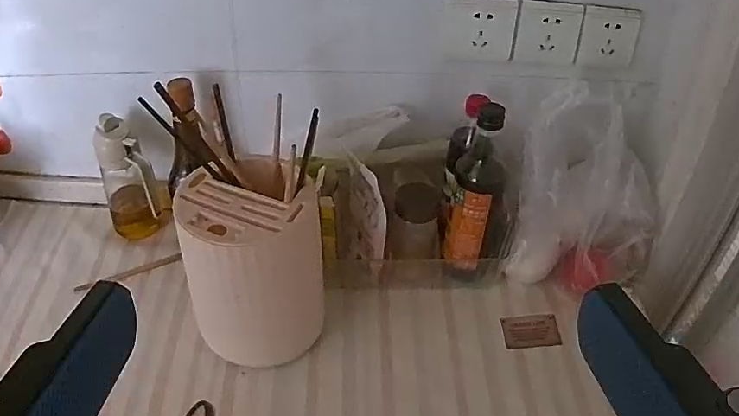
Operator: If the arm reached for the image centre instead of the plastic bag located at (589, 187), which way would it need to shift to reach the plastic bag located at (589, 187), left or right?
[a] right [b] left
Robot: [a] right
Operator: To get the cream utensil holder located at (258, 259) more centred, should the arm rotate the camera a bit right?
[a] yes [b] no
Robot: [b] no
